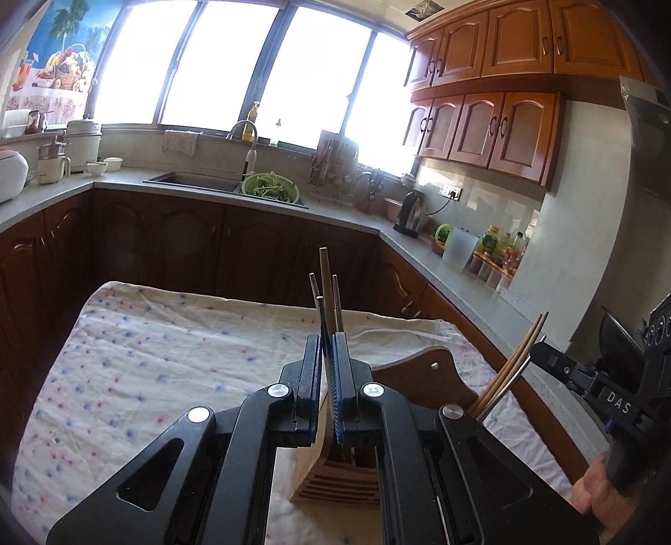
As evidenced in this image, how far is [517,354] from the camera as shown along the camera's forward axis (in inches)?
6.64

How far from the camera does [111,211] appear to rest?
0.87m

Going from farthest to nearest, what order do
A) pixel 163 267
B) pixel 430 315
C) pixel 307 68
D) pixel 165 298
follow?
1. pixel 307 68
2. pixel 163 267
3. pixel 430 315
4. pixel 165 298

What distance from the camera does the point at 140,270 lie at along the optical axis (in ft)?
3.37

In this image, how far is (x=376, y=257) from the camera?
1.20 metres

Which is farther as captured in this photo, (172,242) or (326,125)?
(326,125)

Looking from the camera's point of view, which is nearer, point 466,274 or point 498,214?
point 466,274

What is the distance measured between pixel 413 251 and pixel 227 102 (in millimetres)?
1511

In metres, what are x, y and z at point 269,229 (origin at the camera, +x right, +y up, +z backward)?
(-0.230, 0.200, -1.100)

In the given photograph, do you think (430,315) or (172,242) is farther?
(172,242)

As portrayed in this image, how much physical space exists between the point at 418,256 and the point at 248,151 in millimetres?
1124

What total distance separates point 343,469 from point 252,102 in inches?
72.60

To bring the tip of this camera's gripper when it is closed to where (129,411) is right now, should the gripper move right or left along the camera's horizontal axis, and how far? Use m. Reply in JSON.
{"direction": "left", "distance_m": 0.217}

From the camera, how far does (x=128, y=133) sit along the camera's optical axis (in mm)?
1132

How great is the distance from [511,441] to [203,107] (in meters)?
2.10

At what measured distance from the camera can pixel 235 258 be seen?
112.5 centimetres

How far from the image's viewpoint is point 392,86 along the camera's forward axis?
150.9 centimetres

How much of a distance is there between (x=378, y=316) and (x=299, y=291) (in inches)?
31.48

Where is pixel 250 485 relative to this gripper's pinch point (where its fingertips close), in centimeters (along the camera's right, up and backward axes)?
(-1.6, -1.1, 9.0)

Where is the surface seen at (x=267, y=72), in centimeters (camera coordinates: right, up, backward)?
(-36.9, 136.3, -131.7)

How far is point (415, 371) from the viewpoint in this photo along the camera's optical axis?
17.8 cm

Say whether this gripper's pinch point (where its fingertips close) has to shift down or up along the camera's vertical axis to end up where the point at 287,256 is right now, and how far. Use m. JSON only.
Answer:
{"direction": "up", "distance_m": 0.119}

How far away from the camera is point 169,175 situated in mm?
1154

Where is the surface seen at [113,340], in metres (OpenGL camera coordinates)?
(-0.302, -0.094, -0.273)

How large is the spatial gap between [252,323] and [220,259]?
31.44 inches

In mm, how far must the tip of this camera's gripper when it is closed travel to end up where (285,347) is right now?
275

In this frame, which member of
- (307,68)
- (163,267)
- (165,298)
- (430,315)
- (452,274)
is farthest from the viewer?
(307,68)
